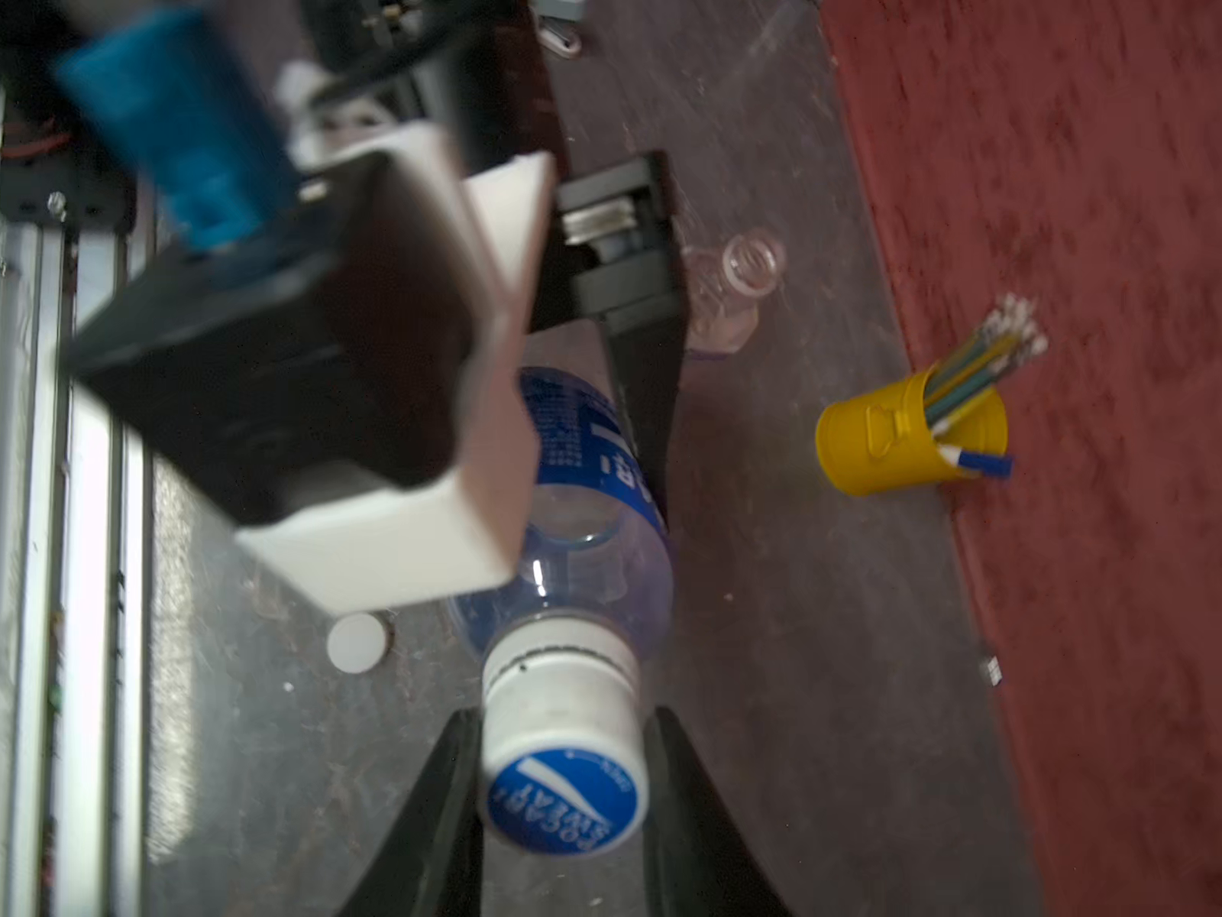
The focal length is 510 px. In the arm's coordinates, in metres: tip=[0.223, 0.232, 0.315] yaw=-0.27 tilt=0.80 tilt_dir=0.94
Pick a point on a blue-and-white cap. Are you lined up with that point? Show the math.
Blue-and-white cap: at (563, 792)
Going straight down, the gripper lands at: (563, 742)
Gap right in the image ≈ -0.005 m
Gap up in the image ≈ -0.004 m
Image right, in the arm's axes = (cos(yaw), sin(yaw)) = (cos(-0.27), sin(-0.27)) = (0.964, -0.267)
Image up, in the arm's axes = (-sin(yaw), cos(yaw)) = (0.267, 0.964)
Move = gap right * image right + gap up * image up = -0.005 * (0.964, -0.267) + (-0.004) * (0.267, 0.964) = (-0.006, -0.003) m
Target = tip + move = (0.223, 0.232) + (-0.006, -0.003) = (0.217, 0.229) m
Length of the move = sqrt((-0.006)^2 + (-0.003)^2) = 0.007 m
Lined up (within 0.02 m)? 0.007 < 0.02, so yes
